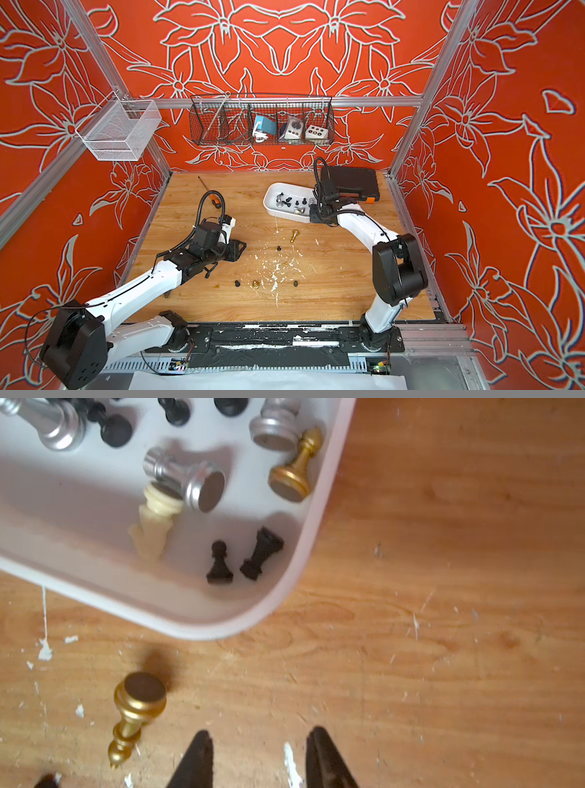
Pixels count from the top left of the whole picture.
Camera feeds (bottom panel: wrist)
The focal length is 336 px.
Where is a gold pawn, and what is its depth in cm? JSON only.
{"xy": [298, 465], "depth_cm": 18.4}
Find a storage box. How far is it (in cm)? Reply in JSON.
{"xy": [1, 508], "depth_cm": 23.5}
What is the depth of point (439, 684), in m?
0.183
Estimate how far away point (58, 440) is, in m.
0.215
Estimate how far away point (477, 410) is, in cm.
18.9
